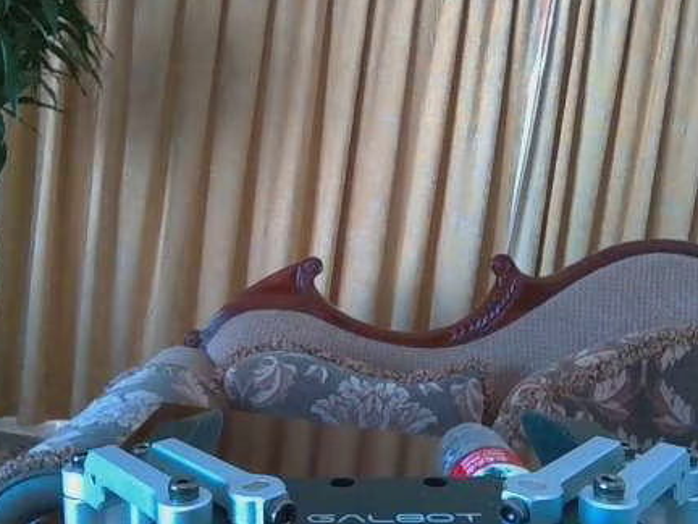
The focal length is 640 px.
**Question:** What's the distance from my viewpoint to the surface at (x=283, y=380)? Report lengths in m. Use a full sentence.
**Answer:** Measured from the camera, the surface at (x=283, y=380) is 1.582 metres away.

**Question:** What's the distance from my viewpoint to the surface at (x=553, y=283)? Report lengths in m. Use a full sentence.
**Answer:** Measured from the camera, the surface at (x=553, y=283) is 1.887 metres away.

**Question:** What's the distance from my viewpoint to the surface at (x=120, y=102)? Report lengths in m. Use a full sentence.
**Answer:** Measured from the camera, the surface at (x=120, y=102) is 2.346 metres away.

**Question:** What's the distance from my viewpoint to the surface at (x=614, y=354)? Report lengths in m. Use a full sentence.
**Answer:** Measured from the camera, the surface at (x=614, y=354) is 1.648 metres away.

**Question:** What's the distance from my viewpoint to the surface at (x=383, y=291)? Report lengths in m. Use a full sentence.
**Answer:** Measured from the camera, the surface at (x=383, y=291) is 2.409 metres away.

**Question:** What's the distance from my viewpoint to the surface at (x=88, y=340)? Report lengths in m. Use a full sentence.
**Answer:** Measured from the camera, the surface at (x=88, y=340) is 2.383 metres away.

